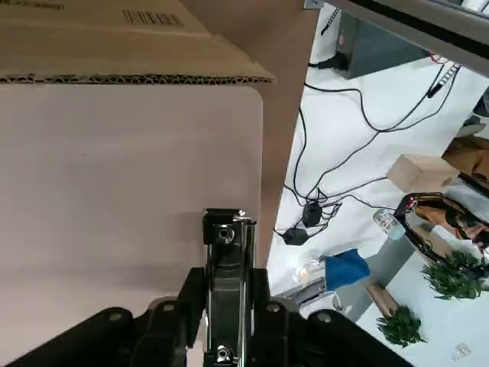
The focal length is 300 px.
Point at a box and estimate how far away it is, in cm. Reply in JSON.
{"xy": [415, 173], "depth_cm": 94.7}
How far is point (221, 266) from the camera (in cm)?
14.9
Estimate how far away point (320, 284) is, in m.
1.330
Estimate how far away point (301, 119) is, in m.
0.678
